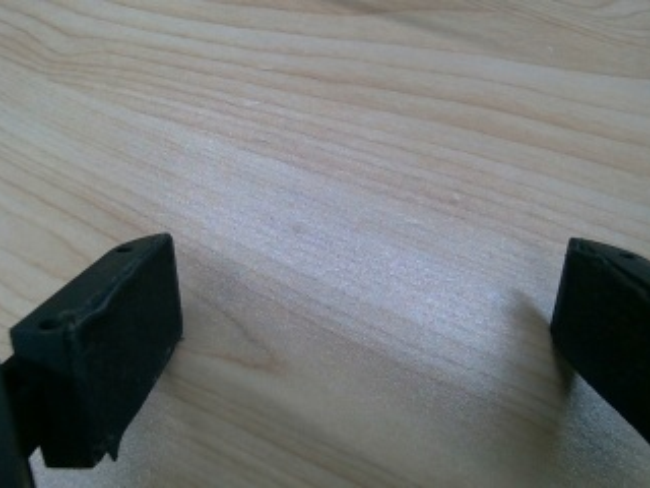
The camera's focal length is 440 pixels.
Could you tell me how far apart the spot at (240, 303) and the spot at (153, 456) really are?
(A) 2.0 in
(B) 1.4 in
B

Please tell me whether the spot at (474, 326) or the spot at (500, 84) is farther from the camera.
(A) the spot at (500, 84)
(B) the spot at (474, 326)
A

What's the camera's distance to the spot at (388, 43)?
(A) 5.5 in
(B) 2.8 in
A

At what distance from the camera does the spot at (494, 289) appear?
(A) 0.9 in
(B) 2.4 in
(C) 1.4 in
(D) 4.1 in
D

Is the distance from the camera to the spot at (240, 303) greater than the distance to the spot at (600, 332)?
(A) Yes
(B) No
A

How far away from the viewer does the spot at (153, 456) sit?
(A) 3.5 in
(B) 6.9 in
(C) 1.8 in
A

